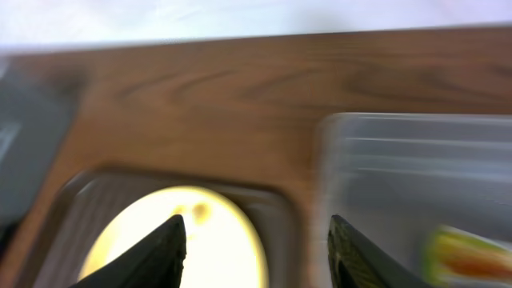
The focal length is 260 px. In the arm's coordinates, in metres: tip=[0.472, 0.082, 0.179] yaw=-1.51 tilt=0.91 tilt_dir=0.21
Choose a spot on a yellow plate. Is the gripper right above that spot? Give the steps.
Yellow plate: at (225, 263)
Going straight down, the gripper lands at: (288, 260)
Error right in the picture ~ -0.063 m
Error up in the picture ~ -0.002 m
Picture right, in the arm's axes = (cos(yaw), sin(yaw)) = (cos(-1.51), sin(-1.51)) = (0.061, -0.998)
Picture up, in the arm's axes = (-sin(yaw), cos(yaw)) = (0.998, 0.061)
Move = error right * picture right + error up * picture up = -0.063 * (0.061, -0.998) + (-0.002) * (0.998, 0.061) = (-0.006, 0.063) m
New position = tip + move = (0.472, 0.082) + (-0.006, 0.063) = (0.466, 0.145) m
Length of the move = sqrt((-0.006)**2 + 0.063**2) = 0.063 m
Lined up (within 0.02 m)? 0.063 >= 0.02, so no
